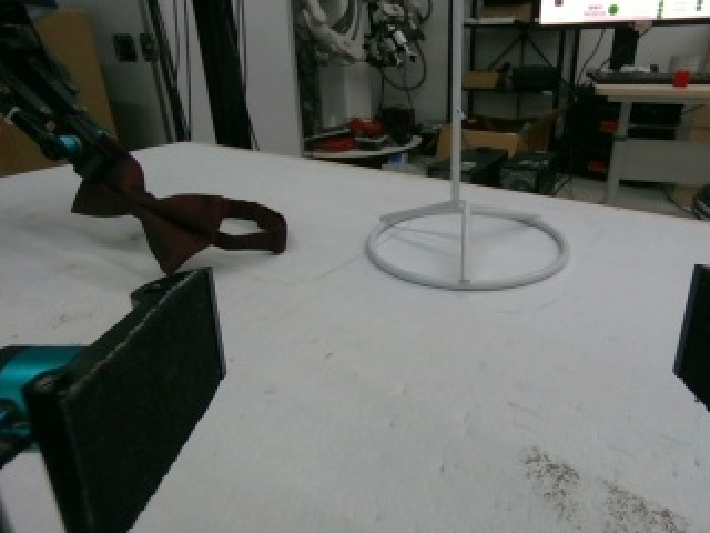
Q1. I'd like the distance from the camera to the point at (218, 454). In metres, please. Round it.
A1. 0.18 m.

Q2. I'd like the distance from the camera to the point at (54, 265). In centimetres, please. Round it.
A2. 34 cm.

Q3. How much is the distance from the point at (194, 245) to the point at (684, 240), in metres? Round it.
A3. 0.33 m.

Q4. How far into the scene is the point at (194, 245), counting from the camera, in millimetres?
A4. 310 mm.

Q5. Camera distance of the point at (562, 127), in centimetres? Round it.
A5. 262 cm.

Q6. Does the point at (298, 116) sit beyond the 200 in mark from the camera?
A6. Nope.

